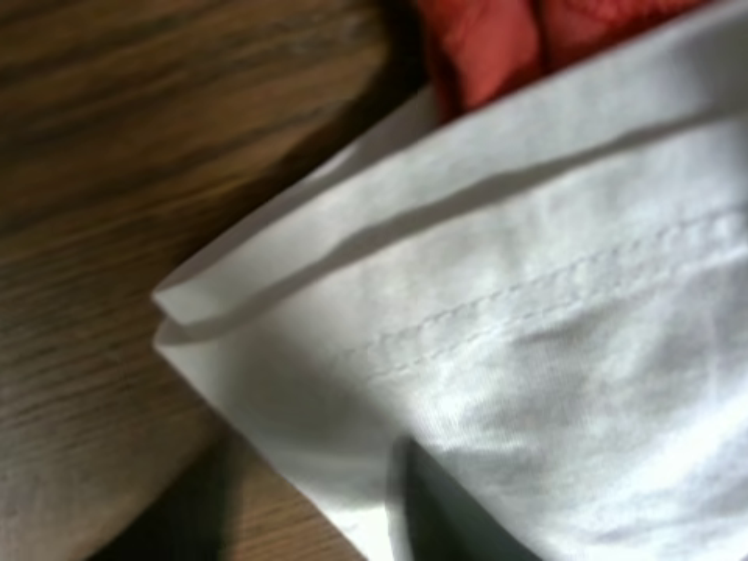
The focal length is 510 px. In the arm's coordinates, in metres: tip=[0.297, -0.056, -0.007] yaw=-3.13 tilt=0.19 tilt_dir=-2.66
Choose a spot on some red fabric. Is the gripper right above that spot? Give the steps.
Red fabric: pixel (499, 41)
Where the gripper would land: (311, 461)
Offset right in the image ≈ 0.028 m
Offset up in the image ≈ 0.073 m
Image right, in the arm's axes = (cos(yaw), sin(yaw)) = (cos(-3.13), sin(-3.13)) = (-1.000, -0.012)
Image up, in the arm's axes = (-sin(yaw), cos(yaw)) = (0.012, -1.000)
Move = offset right × image right + offset up × image up = 0.028 × (-1.000, -0.012) + 0.073 × (0.012, -1.000) = (-0.027, -0.073) m
Target = tip + move = (0.297, -0.056) + (-0.027, -0.073) = (0.270, -0.129) m
Distance to move = √((-0.027)² + (-0.073)²) = 0.078 m
Lined up (within 0.02 m)? 0.078 ≥ 0.02, so no
